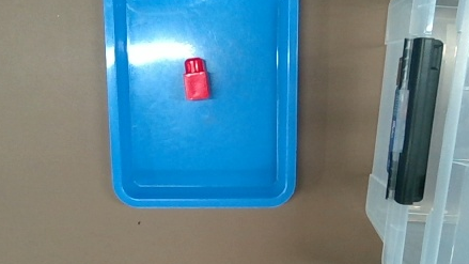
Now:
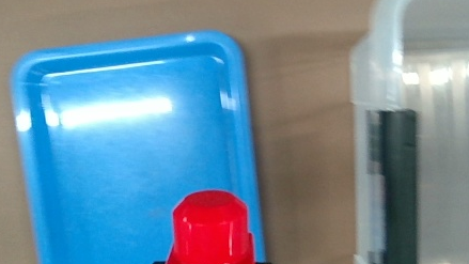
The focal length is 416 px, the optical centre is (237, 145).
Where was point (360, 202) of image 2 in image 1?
[381, 130]
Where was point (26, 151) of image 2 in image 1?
[108, 53]
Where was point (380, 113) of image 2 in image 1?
[414, 40]
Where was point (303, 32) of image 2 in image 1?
out of view
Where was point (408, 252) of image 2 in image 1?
[421, 153]
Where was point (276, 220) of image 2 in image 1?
[308, 138]
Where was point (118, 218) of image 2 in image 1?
[176, 121]
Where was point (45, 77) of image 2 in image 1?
out of view
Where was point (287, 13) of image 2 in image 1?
out of view
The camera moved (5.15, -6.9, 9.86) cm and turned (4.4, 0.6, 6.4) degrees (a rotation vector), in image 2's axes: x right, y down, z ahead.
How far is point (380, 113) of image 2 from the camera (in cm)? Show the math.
In image 1: (414, 40)
Lens distortion: small
With the camera's turn undone = (414, 40) rotated by (-4.4, -0.6, -6.4) degrees = (395, 55)
Parallax in y = 55 - 113 = -58 px
Pixels from centre = 55 - 145 = -90 px
Depth = (focal length * move down - pixels from centre * move ahead) / parallax = (416 * (-6.9) - (-90) * 9.86) / (-58) = (-2870.4 - (-887.4)) / (-58) = -1983 / (-58) = 34.2 cm
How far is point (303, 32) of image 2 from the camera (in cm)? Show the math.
In image 1: out of view, so can't triangulate
Depth: about 49.4 cm
